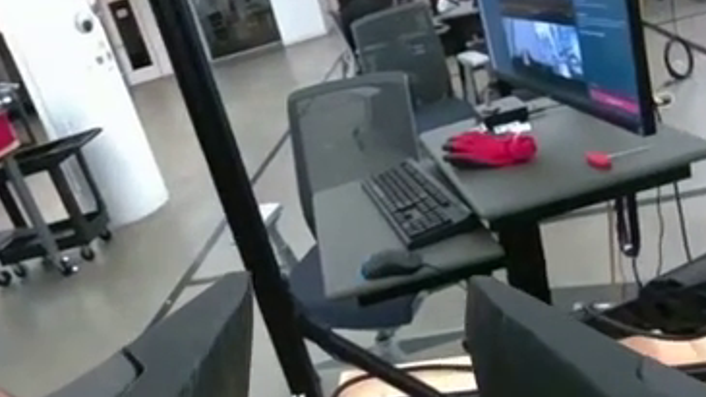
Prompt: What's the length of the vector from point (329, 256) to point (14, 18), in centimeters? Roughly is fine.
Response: Roughly 398 cm in a straight line.

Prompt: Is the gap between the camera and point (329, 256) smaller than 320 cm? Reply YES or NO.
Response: YES.

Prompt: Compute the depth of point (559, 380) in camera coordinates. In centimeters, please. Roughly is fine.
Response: 8 cm.

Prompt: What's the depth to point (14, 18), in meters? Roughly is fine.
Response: About 4.27 m.

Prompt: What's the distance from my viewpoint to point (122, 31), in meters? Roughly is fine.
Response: I'd estimate 5.43 m.

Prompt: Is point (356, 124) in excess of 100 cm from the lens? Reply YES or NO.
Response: YES.

